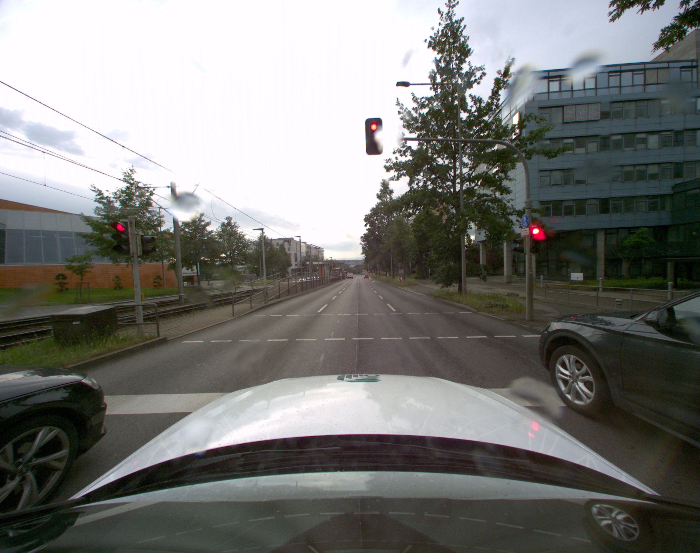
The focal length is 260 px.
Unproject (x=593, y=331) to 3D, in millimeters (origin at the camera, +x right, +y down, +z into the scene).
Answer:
(2409, 560, 2643)

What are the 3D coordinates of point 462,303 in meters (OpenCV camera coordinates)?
(5.02, 1.33, 12.20)

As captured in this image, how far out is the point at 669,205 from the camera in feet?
94.2

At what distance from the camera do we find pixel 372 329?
7378 millimetres

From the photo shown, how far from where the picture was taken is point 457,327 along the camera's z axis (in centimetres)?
751

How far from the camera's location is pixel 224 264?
52560 millimetres

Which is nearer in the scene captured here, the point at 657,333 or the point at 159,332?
the point at 657,333

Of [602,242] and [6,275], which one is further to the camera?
[6,275]

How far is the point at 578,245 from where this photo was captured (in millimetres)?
30341

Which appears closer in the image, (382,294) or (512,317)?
(512,317)

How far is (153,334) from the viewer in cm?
744

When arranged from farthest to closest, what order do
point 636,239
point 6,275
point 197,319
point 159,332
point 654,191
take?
point 6,275, point 654,191, point 636,239, point 197,319, point 159,332

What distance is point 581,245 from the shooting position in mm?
29784

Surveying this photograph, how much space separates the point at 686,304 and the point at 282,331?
282 inches

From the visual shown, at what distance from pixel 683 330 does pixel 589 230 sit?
40798 mm

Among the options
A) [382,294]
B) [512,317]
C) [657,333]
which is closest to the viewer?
[657,333]

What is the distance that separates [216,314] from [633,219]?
1621 inches

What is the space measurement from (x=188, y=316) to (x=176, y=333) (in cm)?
351

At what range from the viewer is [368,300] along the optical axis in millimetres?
16142

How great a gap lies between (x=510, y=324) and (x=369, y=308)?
5929 mm

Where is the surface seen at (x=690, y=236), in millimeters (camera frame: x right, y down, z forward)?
(37197, -4229, 28991)

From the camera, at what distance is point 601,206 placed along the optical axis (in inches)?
1136

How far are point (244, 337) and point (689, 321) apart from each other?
7.46 metres
